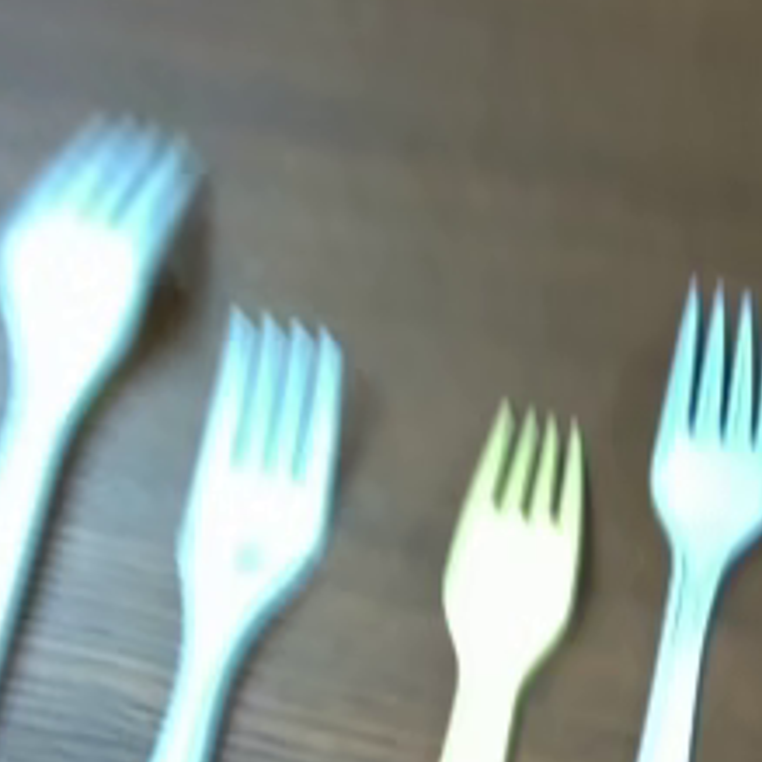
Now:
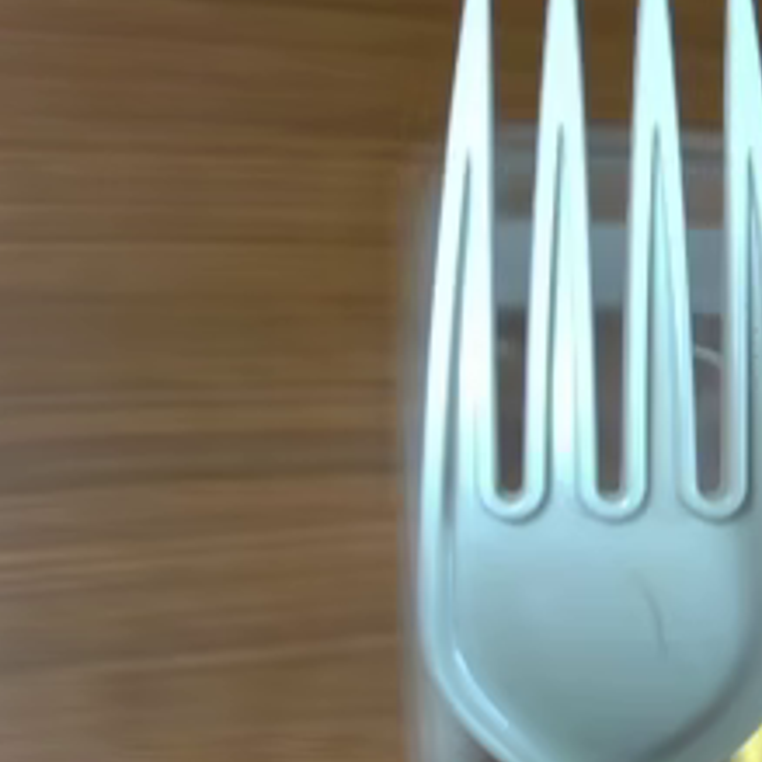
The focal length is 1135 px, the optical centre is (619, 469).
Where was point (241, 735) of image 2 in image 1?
out of view
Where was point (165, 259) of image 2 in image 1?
out of view
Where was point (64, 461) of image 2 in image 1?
out of view
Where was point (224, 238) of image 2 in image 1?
out of view
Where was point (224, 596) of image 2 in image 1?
out of view
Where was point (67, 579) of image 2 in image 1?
out of view
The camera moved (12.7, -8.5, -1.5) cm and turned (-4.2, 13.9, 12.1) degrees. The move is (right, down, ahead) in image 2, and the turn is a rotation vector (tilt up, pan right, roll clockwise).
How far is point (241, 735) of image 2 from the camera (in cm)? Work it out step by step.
In image 1: out of view, so can't triangulate
Depth by eye ~ 28.5 cm
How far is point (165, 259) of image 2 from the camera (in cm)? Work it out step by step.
In image 1: out of view, so can't triangulate
Depth by eye ~ 30.0 cm
